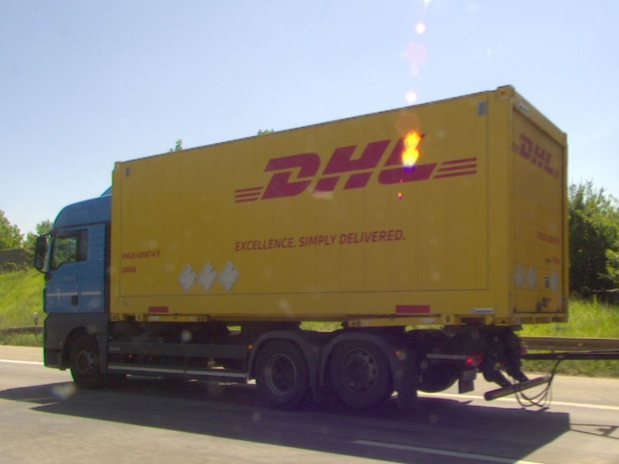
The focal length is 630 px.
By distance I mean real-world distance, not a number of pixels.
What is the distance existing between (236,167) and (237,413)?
360cm

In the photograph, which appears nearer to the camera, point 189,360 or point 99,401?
point 99,401

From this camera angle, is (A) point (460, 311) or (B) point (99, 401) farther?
(B) point (99, 401)

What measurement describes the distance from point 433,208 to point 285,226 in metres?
2.41

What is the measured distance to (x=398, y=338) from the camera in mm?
8339

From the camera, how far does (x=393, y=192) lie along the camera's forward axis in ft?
27.1

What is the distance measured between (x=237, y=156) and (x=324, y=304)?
2.76 metres

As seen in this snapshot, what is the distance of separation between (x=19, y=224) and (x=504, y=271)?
3070 inches

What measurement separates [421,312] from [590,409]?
3.22m

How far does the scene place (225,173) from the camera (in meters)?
10.2

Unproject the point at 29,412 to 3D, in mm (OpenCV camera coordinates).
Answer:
(-3980, 2512, 9383)

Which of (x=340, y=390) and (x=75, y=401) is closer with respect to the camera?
(x=340, y=390)

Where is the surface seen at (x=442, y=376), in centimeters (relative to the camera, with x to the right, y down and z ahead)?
(215, 223, 988)

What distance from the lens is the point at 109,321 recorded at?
11720mm

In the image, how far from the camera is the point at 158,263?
11005mm

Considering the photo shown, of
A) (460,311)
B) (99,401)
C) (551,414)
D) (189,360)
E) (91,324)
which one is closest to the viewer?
(460,311)

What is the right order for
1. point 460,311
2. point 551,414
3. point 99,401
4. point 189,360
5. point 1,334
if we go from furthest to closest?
1. point 1,334
2. point 189,360
3. point 99,401
4. point 551,414
5. point 460,311

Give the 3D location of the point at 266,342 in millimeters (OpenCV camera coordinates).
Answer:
(-699, 1756, 10444)

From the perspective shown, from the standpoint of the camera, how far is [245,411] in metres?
9.24

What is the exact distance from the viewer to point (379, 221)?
27.3ft

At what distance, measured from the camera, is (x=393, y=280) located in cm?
812

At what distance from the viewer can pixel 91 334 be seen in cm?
1283

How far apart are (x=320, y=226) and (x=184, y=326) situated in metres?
3.91
